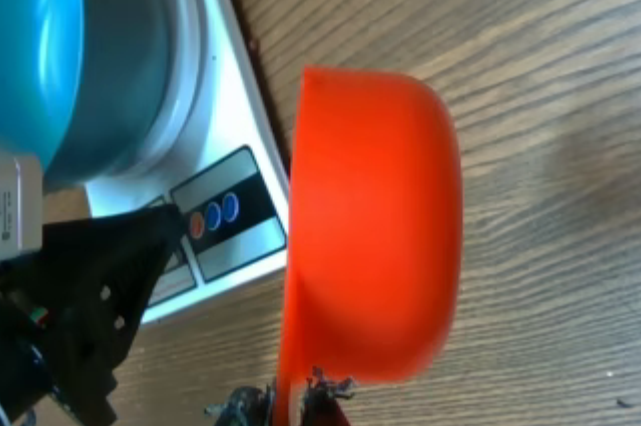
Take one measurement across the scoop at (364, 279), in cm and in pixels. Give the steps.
Physical size ~ 2.9 cm
Edges: (287, 274), (457, 286)
Size in the image = sqrt((457 - 287)**2 + (286 - 274)**2) = 170 px
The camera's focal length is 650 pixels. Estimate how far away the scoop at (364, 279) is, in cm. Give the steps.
Distance from the camera = focal length * physical size / size in the image = 650 * 2.9 / 170 = 11.1 cm
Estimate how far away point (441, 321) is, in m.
0.109
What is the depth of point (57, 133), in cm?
39.1
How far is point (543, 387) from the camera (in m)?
0.255
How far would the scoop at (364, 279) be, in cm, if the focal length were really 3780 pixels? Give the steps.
Distance from the camera = focal length * physical size / size in the image = 3780 * 2.9 / 170 = 64.5 cm
